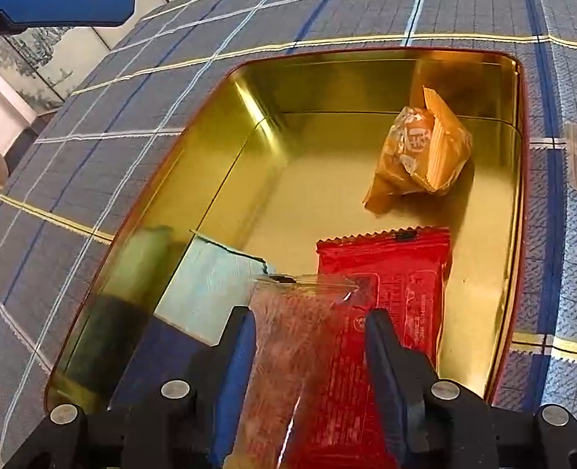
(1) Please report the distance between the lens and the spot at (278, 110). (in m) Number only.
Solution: 0.254
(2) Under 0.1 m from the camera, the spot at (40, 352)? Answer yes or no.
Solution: no
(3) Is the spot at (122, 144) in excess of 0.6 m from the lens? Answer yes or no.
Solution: no
